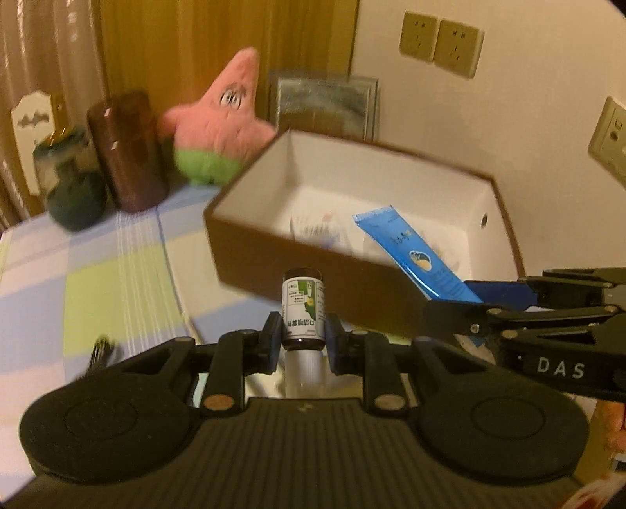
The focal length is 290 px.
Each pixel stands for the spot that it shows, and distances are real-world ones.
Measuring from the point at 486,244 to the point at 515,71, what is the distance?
0.26 metres

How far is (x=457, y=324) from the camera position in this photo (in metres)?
0.14

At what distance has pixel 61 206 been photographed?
0.35m

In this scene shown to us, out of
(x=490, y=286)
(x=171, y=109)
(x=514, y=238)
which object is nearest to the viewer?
(x=490, y=286)

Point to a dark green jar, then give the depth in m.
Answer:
[72,184], 0.361 m

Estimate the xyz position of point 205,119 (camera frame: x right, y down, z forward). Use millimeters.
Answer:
(-157, -204, 412)

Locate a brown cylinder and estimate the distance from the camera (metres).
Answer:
(127, 150), 0.370 metres

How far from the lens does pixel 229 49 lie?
1.398 ft

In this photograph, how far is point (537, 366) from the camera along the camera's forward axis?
2.98 inches

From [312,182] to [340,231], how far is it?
0.510 ft

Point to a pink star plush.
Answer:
(221, 126)

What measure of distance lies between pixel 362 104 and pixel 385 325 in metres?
0.44

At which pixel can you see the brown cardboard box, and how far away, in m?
(273, 255), 0.278 m

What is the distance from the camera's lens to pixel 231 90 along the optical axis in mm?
429

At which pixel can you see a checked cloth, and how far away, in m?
[98,274], 0.347 m

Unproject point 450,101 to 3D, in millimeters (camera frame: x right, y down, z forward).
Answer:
(246, -247, 403)

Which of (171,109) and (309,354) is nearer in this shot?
(309,354)

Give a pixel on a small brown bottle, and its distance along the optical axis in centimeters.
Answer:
[303,310], 14.4 centimeters

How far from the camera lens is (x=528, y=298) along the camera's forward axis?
0.453ft

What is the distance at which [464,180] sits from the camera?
396 millimetres

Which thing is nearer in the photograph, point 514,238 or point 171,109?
point 514,238

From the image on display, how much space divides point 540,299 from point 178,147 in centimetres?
50.5

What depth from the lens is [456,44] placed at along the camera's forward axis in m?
0.33
